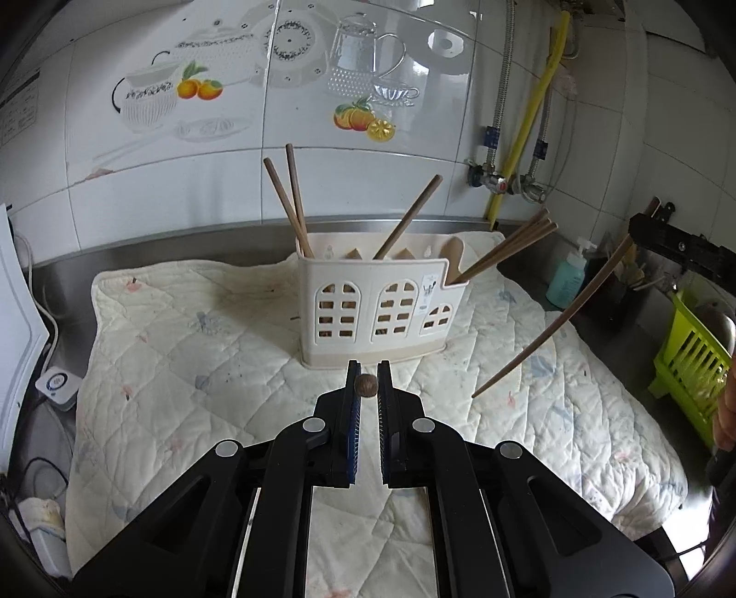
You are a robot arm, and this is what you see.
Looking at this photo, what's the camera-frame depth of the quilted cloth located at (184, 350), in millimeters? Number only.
303
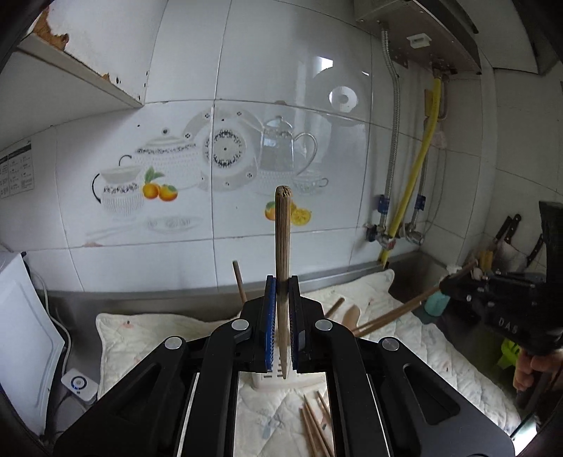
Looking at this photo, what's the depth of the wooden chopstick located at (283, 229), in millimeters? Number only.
106
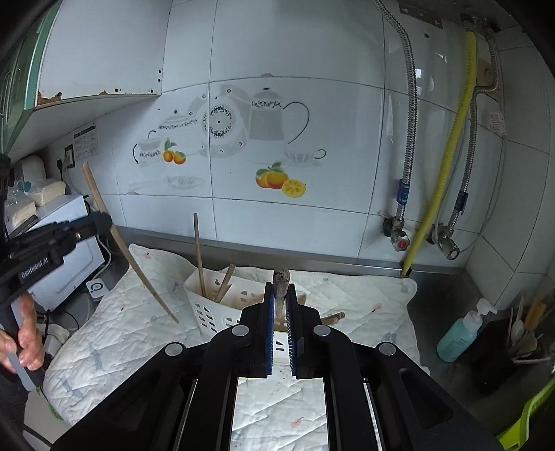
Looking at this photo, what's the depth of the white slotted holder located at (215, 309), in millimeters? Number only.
304
